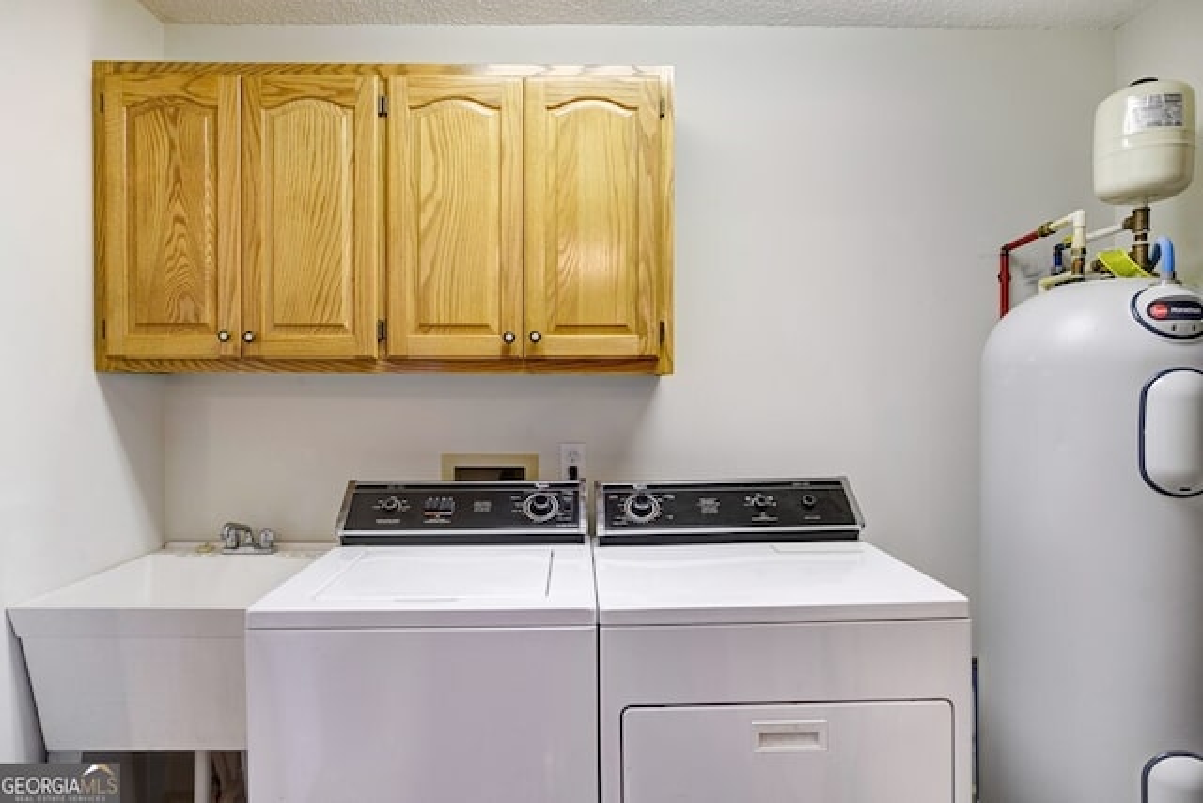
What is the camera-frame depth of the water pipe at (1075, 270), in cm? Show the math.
Edge pixels: (1083, 210), (1000, 317)
True size parallel to the image plane ≈ 38.5 cm
Apparent size = sqrt((1083 - 1000)^2 + (317 - 210)^2) = 135 px
Focal length ≈ 680 px
Distance = focal length * true size / apparent size = 680 * 38.5 / 135 = 193.9 cm
